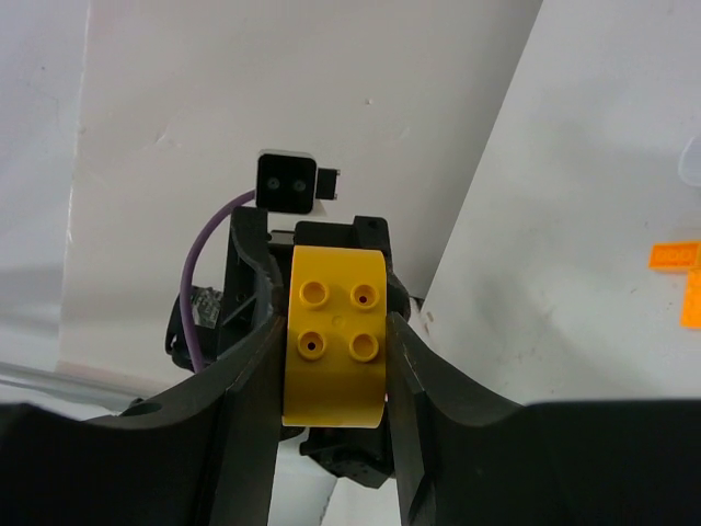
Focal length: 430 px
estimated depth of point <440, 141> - 65.1 centimetres
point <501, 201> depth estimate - 49.7 centimetres
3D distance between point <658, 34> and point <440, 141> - 35.0 centimetres
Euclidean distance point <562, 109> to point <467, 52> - 24.6 centimetres
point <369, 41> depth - 59.3 centimetres
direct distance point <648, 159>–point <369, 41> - 42.3 centimetres
